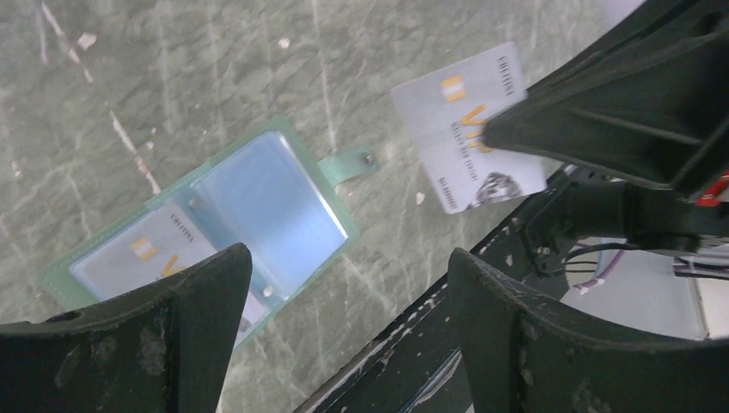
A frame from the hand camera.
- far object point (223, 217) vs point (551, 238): point (551, 238)
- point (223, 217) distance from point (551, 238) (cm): 34
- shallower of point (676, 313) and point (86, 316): point (86, 316)
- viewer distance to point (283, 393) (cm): 25
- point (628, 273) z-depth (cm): 53
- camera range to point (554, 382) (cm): 7
